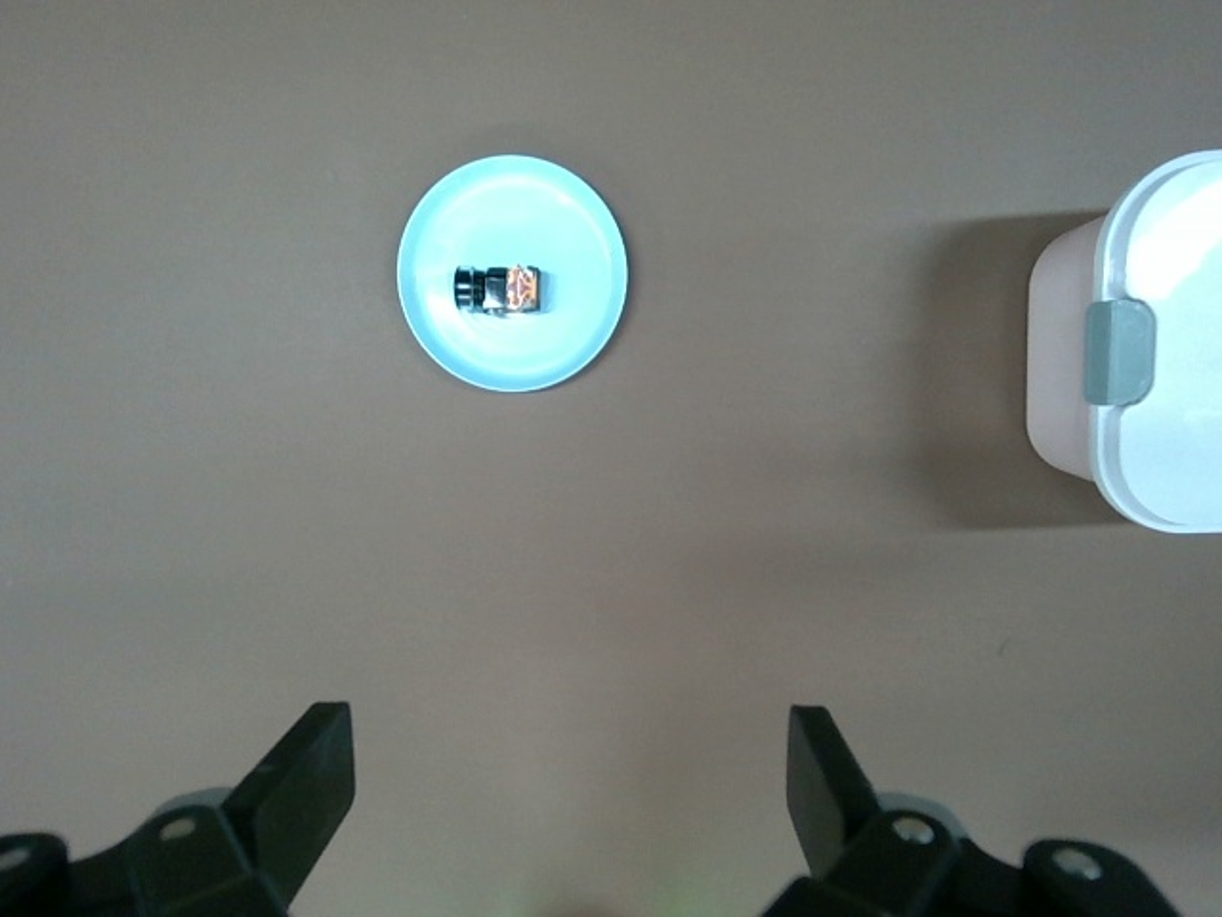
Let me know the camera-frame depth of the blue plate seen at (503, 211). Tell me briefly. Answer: Depth: 0.597 meters.
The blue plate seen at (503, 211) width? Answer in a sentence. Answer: It measures about 0.185 meters.
